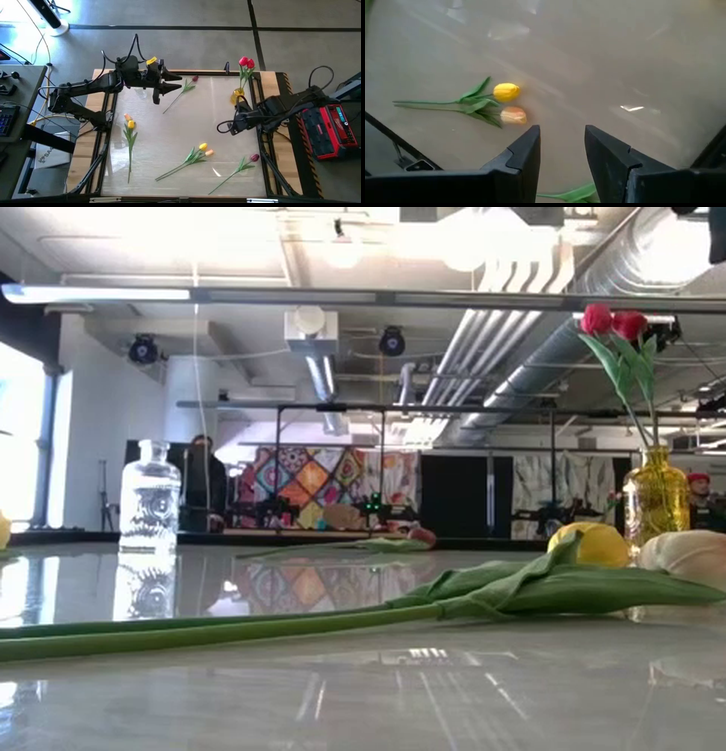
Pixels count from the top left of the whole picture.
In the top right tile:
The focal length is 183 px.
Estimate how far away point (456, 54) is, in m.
0.377
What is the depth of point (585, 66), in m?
0.303
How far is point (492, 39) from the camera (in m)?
0.348
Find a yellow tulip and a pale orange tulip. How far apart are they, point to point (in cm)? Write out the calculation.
Yellow tulip: pixel (506, 92), depth ≈ 31.0 cm
Pale orange tulip: pixel (513, 115), depth ≈ 31.8 cm
Difference in the image plane ≈ 4.1 cm
Depth difference = 31.8 − 31.0 = 0.8 cm
Total distance = √(difference in the image plane² + depth difference²) = √(4.1² + 0.8²) = 4.2 cm
